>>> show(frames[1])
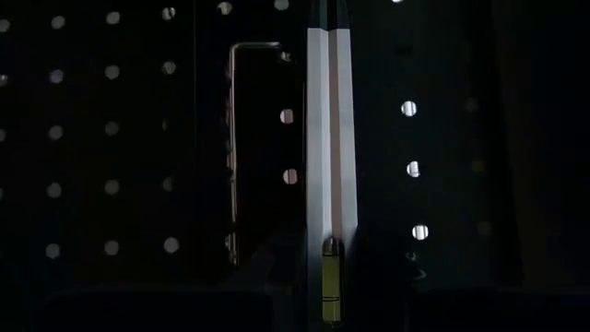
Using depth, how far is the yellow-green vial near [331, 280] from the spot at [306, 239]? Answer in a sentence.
The distance separating the yellow-green vial near [331, 280] and the spot at [306, 239] is roughly 1.4 cm.
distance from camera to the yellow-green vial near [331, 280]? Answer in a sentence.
The camera sees the yellow-green vial near [331, 280] at a depth of 8.6 cm.
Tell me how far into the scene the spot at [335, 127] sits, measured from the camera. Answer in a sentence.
The distance from the camera to the spot at [335, 127] is 9.8 cm.
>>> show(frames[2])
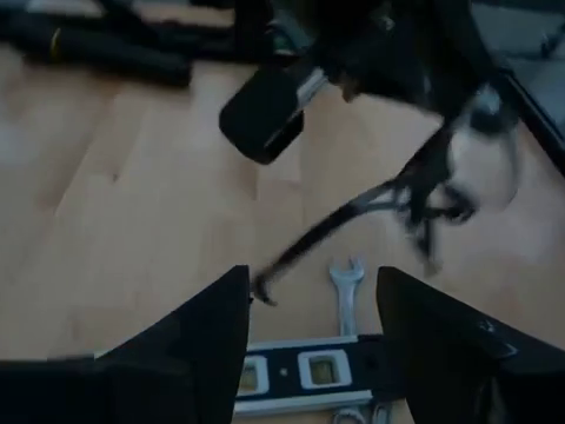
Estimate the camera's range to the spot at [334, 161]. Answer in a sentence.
The distance from the camera to the spot at [334, 161] is 40.6 cm.
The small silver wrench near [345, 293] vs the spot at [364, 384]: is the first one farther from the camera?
Yes
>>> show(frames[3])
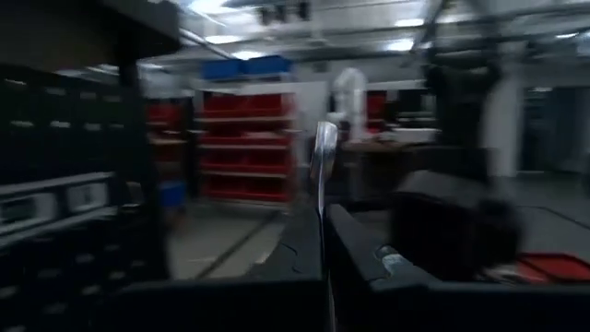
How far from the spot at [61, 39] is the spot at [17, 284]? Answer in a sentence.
The real-world distance between the spot at [17, 284] and the spot at [61, 39] is approximately 21.1 cm.
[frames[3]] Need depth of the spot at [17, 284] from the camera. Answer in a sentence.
Measured from the camera, the spot at [17, 284] is 23.2 cm away.
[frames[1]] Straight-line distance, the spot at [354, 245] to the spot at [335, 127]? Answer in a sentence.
The distance from the spot at [354, 245] to the spot at [335, 127] is 3.7 cm.
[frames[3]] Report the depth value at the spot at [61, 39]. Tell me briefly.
The spot at [61, 39] sits 26.8 cm from the camera.
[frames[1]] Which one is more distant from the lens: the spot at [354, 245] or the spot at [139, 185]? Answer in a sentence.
Seen from the camera, of the spot at [354, 245] and the spot at [139, 185] the further one is the spot at [139, 185].
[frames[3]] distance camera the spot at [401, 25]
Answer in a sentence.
From where the picture was taken, the spot at [401, 25] is about 381.6 cm away.
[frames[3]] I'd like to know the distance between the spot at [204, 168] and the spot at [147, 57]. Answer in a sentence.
Measured point to point, the spot at [204, 168] and the spot at [147, 57] are 338.8 cm apart.
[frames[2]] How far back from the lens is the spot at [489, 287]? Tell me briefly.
The spot at [489, 287] sits 31.7 cm from the camera.
